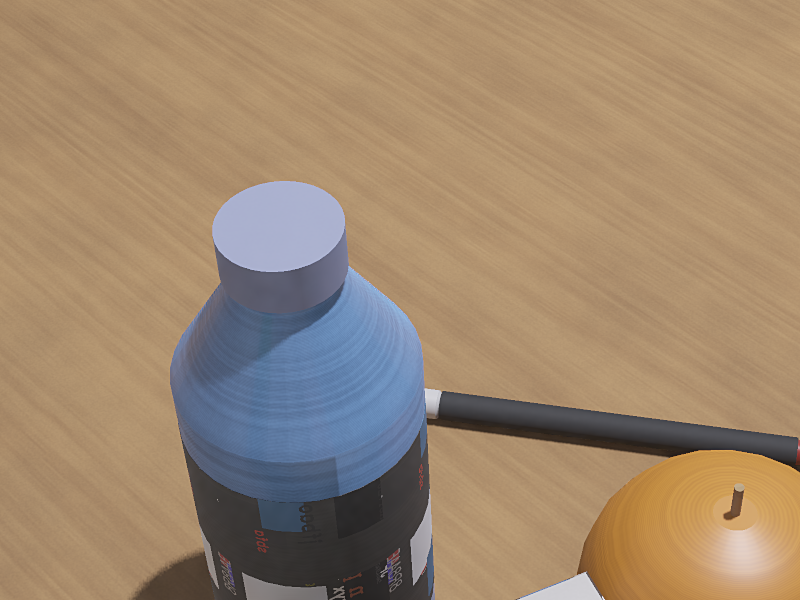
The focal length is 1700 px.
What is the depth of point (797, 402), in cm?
53.7
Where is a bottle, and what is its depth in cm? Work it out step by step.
Pixel: (303, 413)
Opposite edges: (173, 399), (424, 387)
Size in pixels = sqrt((424 - 173)^2 + (399 - 387)^2) = 251 px
Actual size: about 6.1 cm
Distance from the camera = focal length * actual size / size in pixels = 1700 * 6.1 / 251 = 41.3 cm
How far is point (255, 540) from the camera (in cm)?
41.8
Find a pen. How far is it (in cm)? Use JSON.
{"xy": [606, 426], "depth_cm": 52.3}
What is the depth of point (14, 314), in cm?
58.0
